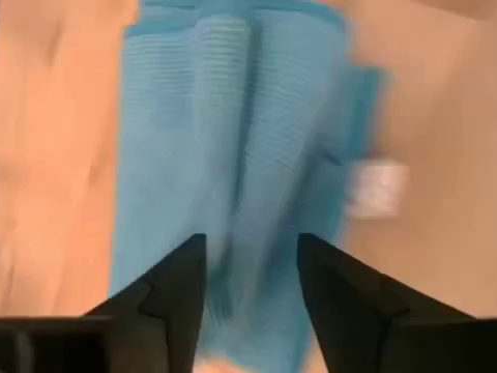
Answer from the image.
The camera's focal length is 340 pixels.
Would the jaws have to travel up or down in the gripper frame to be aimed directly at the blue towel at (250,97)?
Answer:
up
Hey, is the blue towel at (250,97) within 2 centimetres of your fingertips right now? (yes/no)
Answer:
no
